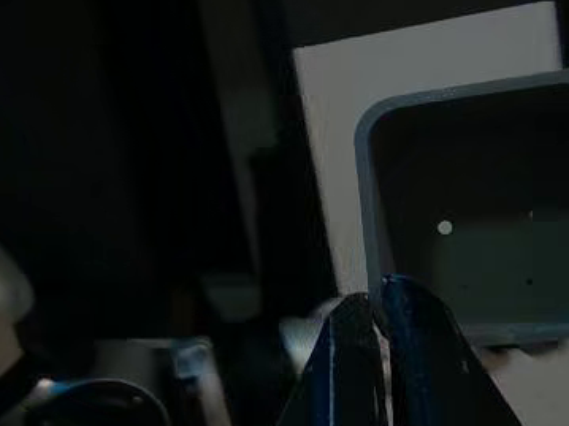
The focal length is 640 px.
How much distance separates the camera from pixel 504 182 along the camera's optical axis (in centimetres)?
12.8

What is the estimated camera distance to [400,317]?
0.298 ft

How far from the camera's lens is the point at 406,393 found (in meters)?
0.078

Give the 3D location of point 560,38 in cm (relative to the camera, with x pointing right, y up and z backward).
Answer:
(22.2, 14.1, -50.2)

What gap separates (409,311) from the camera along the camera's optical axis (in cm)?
9.2

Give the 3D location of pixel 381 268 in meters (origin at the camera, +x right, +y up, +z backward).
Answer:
(0.021, -0.012, -0.136)

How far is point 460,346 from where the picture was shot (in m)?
0.084

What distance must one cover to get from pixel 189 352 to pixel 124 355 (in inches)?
1.26

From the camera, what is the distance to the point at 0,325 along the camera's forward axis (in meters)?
0.313

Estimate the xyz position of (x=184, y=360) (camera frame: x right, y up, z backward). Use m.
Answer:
(-0.051, -0.076, -0.334)

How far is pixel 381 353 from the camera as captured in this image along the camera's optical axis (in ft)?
0.290

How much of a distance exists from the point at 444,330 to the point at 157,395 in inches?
10.18

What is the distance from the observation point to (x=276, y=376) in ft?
1.126

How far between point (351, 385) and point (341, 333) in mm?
11

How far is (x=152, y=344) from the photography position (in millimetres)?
339
